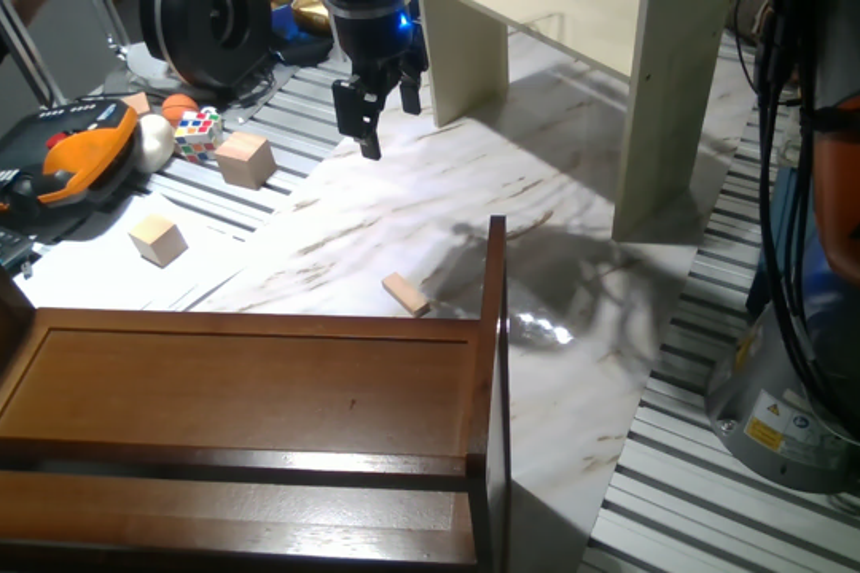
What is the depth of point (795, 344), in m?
0.682
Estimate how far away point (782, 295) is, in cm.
69.8
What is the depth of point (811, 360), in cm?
67.4
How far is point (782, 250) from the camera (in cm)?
72.4
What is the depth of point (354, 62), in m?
0.741
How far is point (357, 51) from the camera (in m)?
0.728
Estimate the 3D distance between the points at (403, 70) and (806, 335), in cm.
48.7
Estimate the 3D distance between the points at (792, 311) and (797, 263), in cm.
4.7
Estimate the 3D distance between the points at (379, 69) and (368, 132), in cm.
6.7
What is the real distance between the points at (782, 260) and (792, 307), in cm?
5.4
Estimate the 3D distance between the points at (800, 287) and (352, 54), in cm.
49.0
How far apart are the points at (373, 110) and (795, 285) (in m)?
0.456
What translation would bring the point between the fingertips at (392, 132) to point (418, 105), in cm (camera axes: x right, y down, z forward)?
2.8, -3.4, 1.3
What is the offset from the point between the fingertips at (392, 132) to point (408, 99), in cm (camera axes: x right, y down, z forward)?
1.7, -4.2, 1.3
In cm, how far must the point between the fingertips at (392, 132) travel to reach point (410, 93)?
5.1
